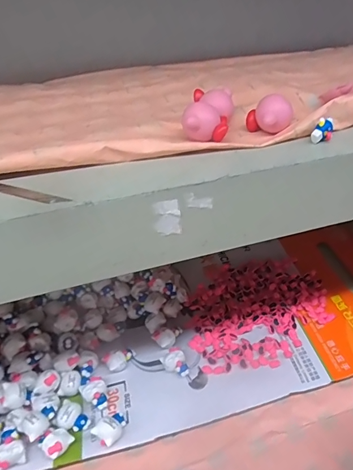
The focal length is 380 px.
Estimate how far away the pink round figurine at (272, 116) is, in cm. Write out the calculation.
Endpoints: (246, 116), (293, 116)
True span ≈ 3.6 cm
Span in pixels = 293 - 246 = 47 px
Depth = focal length * true span / span in pixels = 380 * 3.6 / 47 = 29.1 cm
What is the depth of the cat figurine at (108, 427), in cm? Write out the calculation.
Endpoints: (121, 413), (100, 440)
True span ≈ 3.4 cm
Span in pixels = sqrt((121 - 100)^2 + (440 - 413)^2) = 34 px
Depth = focal length * true span / span in pixels = 380 * 3.4 / 34 = 38.0 cm
